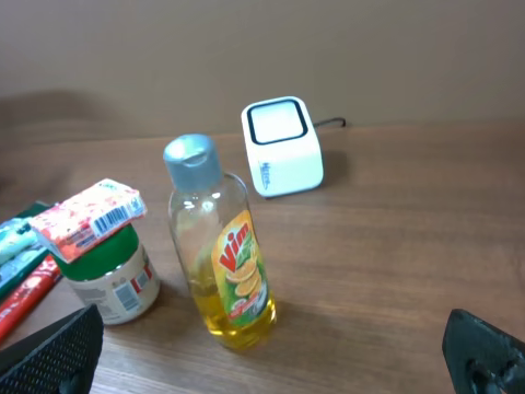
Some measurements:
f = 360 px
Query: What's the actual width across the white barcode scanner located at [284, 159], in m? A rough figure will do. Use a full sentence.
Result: Side to side, the width of the white barcode scanner located at [284, 159] is about 0.09 m.
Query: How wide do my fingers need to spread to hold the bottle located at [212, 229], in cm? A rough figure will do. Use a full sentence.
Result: The breadth of the bottle located at [212, 229] is about 5 cm.
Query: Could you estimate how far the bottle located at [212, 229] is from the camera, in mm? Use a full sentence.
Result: Looking through the camera, the bottle located at [212, 229] is about 218 mm away.
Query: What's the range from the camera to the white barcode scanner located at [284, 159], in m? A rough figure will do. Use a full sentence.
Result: Relative to the camera, the white barcode scanner located at [284, 159] sits at a depth of 0.43 m.
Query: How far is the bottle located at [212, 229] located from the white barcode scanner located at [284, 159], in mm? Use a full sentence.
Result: The distance from the bottle located at [212, 229] to the white barcode scanner located at [284, 159] is 228 mm.
